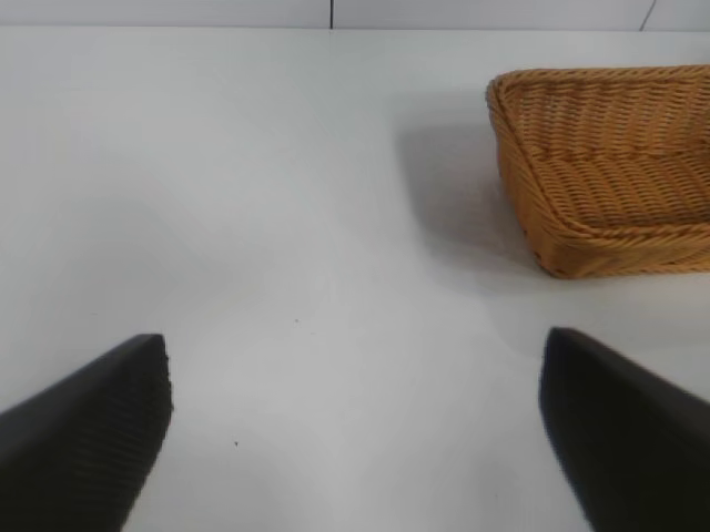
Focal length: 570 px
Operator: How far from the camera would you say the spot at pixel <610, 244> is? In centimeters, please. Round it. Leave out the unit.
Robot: 38
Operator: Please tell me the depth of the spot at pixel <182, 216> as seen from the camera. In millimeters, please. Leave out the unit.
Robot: 493
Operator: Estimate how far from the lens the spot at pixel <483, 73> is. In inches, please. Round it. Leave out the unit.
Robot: 25
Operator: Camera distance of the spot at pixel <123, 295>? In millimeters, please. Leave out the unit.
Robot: 445
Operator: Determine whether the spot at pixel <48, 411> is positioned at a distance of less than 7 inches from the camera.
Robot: Yes
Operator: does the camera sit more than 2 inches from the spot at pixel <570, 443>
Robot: Yes
